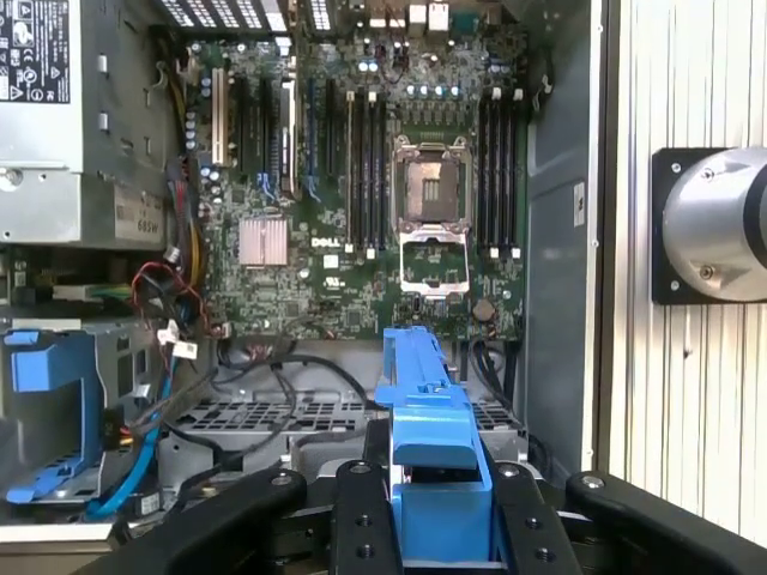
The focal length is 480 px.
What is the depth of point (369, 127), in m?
0.45
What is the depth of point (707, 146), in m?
0.49
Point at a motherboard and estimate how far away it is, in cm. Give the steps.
Pixel: (360, 204)
Edge pixels: (199, 172), (523, 172)
Span in pixels = 523 - 199 = 324 px
True span ≈ 30.7 cm
Distance from the camera = focal length · true span / span in pixels = 480 · 30.7 / 324 = 45.5 cm
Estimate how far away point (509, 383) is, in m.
0.48
